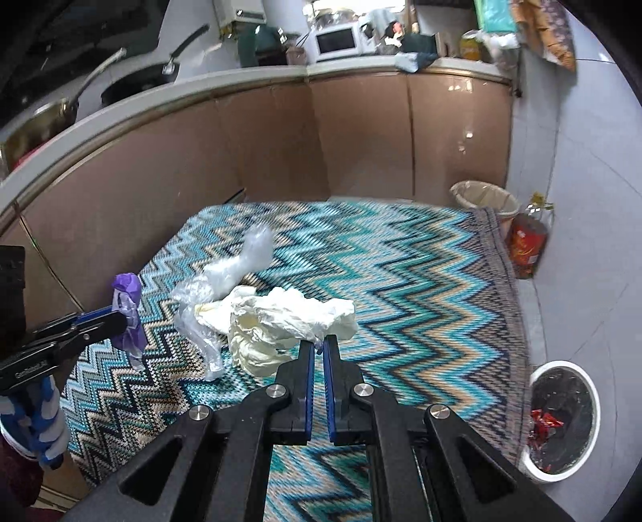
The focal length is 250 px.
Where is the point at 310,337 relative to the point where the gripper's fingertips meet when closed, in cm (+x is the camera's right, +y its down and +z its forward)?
(-0.5, -0.8, -1.0)

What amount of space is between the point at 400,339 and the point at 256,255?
18.3 centimetres

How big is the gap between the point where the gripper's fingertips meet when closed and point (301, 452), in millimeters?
103

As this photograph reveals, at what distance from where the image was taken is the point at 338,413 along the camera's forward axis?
7.4 centimetres

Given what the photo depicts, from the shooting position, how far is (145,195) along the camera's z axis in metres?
0.428

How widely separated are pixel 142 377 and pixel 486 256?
0.450 m

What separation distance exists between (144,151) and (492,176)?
1.256 meters

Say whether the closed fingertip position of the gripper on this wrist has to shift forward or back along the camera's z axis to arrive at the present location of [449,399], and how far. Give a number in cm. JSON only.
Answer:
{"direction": "forward", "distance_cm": 3.3}

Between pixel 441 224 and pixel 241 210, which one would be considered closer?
pixel 441 224

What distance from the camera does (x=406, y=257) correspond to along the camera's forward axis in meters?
0.290

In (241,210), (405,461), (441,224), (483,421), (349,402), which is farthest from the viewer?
(241,210)

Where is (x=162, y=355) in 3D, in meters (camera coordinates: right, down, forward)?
(-0.187, 0.092, 0.247)

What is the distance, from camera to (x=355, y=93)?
0.845 m

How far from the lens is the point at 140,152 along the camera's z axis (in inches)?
15.00

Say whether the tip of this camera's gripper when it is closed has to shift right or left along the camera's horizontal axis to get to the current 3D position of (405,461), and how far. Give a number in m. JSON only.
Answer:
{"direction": "right", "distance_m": 0.022}

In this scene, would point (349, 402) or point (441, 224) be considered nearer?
point (349, 402)

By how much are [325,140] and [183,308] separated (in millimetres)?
1108

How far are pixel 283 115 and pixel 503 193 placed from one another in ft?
3.033

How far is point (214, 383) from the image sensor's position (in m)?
0.213

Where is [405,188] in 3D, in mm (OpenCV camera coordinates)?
(429, -441, 1089)

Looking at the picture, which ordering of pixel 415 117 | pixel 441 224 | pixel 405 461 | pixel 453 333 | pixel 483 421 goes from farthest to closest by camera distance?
pixel 415 117, pixel 441 224, pixel 453 333, pixel 483 421, pixel 405 461

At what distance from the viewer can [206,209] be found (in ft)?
1.671

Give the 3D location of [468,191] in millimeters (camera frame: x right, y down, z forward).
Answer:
(612, -355, 819)

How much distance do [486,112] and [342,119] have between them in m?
0.653

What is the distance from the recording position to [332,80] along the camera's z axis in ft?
2.733

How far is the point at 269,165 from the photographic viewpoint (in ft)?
2.619

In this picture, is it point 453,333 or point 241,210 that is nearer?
point 453,333
